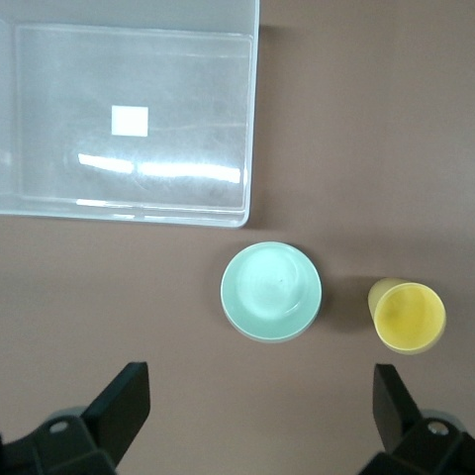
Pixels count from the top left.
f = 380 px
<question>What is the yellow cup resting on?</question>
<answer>The yellow cup is on a plain brownish surface.</answer>
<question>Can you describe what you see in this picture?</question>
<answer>A clear plastic bin, a mint-green bowl and a yellow cup sit on a brownish surface, with two black gripper fingers at the bottom edge.</answer>
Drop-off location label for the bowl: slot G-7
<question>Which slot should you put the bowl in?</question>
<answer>Slot G-7</answer>
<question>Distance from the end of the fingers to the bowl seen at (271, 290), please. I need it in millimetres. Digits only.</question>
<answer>331</answer>
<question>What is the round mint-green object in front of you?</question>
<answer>A small bowl</answer>
